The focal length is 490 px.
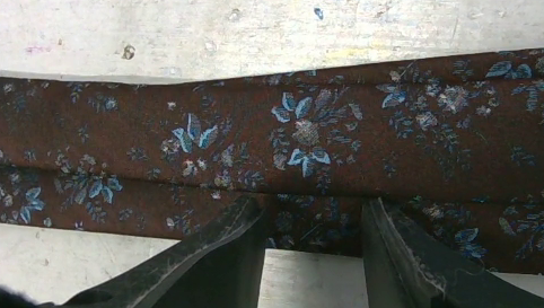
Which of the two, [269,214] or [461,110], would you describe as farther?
[269,214]

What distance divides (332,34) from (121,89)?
0.073m

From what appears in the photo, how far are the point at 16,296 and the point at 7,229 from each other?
19.1cm

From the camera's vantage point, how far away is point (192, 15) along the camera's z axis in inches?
6.67

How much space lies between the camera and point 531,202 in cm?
12.4

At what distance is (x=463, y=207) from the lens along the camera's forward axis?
132mm

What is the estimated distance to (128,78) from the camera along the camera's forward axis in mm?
181

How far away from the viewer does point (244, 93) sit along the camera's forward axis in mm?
153

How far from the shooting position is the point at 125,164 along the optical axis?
0.553ft

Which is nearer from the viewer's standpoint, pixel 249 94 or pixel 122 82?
pixel 249 94

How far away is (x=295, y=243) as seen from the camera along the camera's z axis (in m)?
0.154

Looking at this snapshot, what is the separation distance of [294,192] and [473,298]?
0.083m

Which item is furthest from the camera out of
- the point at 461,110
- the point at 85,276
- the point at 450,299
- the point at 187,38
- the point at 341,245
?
the point at 85,276

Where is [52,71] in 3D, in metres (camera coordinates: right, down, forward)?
(-0.082, -0.031, 0.193)

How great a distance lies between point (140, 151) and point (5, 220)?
0.233 feet

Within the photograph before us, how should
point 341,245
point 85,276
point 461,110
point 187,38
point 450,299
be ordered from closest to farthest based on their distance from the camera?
1. point 450,299
2. point 461,110
3. point 341,245
4. point 187,38
5. point 85,276

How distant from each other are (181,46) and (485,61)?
0.328 feet

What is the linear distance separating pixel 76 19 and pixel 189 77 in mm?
52

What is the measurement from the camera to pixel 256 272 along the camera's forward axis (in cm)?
13.6

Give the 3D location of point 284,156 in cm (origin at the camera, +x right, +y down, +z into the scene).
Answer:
(0.4, 0.1, 14.7)

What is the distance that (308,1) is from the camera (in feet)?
0.505

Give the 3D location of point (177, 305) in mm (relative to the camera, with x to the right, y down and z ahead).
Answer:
(-13, 22, 73)

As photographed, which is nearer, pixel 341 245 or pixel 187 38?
pixel 341 245
